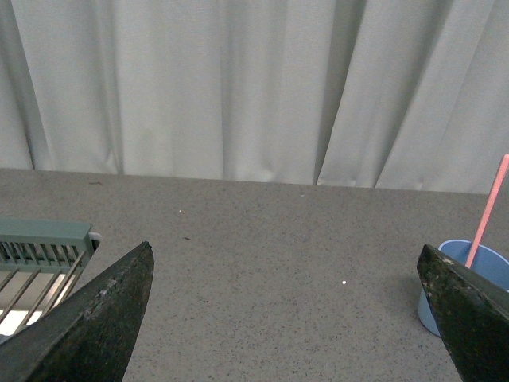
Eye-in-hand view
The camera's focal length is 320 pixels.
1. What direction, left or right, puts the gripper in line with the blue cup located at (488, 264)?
It's right for the blue cup located at (488, 264).
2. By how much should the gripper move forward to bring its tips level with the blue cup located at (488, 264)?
Roughly 20.1 centimeters.
